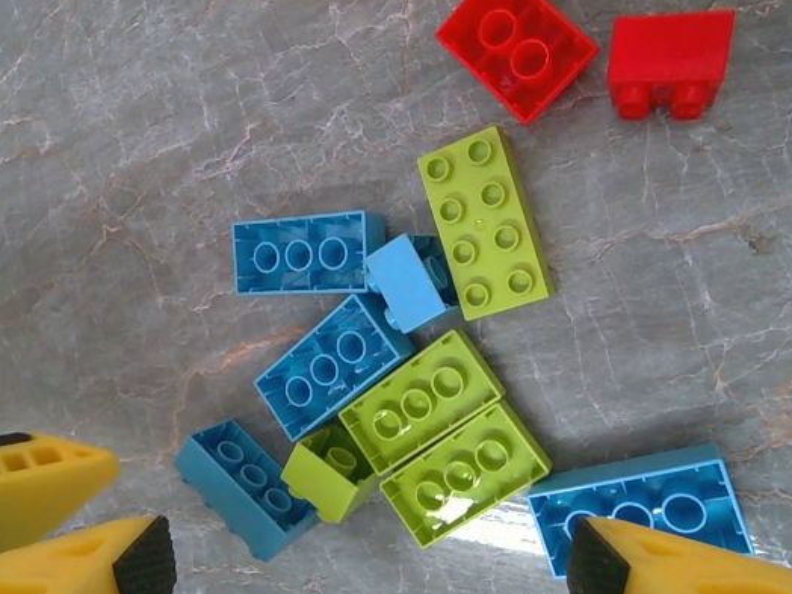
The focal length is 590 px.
Q1. For a two-finger grasp, how wide is the lime brick at (479, 209)?
A1. roughly 3.2 cm

Q2. Does the small blue lego at (221, 461) fit in 9 cm of space side to side?
A2. yes

Q3. How far does the camera sit from the small blue lego at (221, 461)?
A3. It's about 26.7 cm away.

Q4. How far apart, point to point, are the red two-by-two studded plastic brick at (504, 32) and the lime brick at (479, 209)?
A4. 6.1 cm

